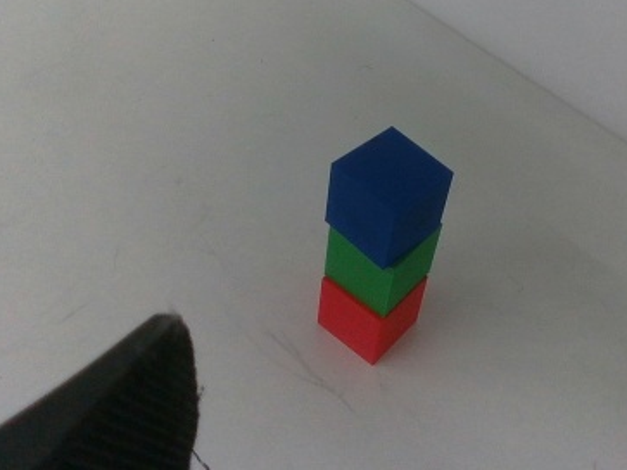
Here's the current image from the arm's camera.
How far across, left or right, is the green cube at <377, 285> from the jaws, in millimetres? Roughly is fine. Return JSON. Count right as positive.
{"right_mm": -18}

Q: how far are the fingertips from the blue cube at <387, 182>, in millimetres? Roughly is fine. Return JSON.
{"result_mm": 308}

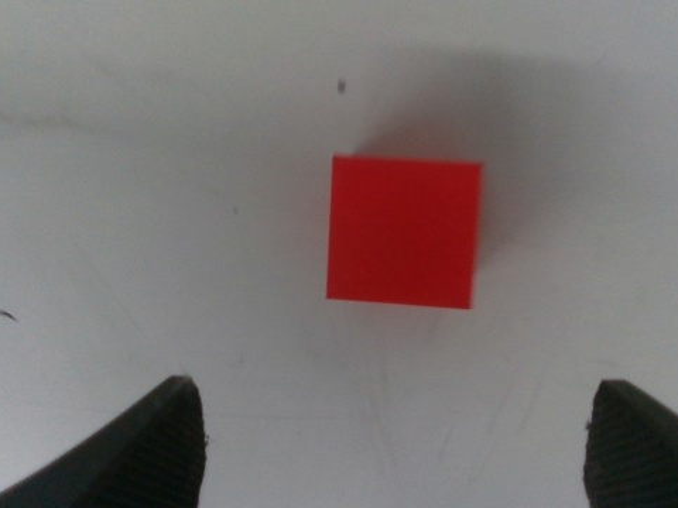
How far across, left or right, is the red cube from the jaws, in millimetres? Roughly is fine. Return JSON. Use signs: + is right.
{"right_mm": 8}

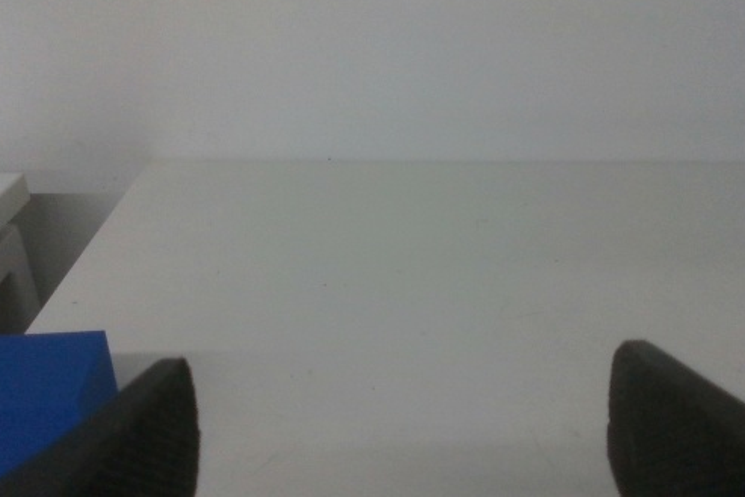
How far across, left or right, is the blue cube from the jaws, in millimetres? Roughly is fine. Return JSON. Count right as positive.
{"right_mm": -155}

